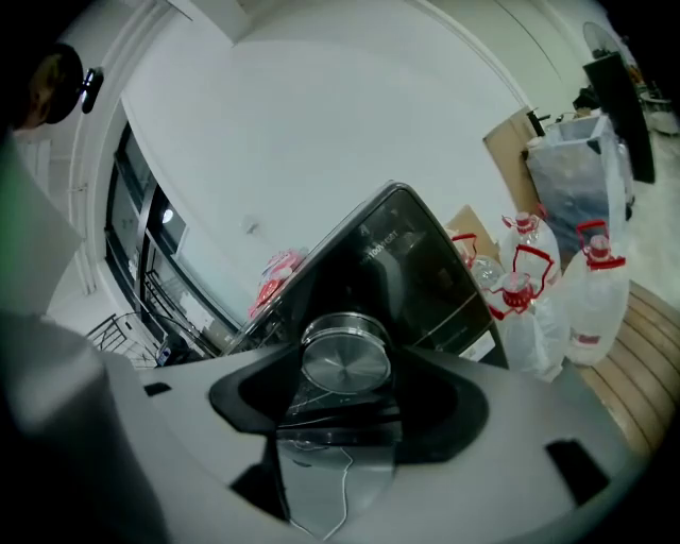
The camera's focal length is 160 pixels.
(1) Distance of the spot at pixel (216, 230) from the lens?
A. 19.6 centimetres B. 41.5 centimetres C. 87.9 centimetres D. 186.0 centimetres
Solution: C
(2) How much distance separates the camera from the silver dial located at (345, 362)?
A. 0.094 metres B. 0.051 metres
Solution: A
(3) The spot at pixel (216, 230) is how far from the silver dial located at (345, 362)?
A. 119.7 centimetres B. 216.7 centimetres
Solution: A
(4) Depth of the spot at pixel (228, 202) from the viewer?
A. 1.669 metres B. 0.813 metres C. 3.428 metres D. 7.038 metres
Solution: B
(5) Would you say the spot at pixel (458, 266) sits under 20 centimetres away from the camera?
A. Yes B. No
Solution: A
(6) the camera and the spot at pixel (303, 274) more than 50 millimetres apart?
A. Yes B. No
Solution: A
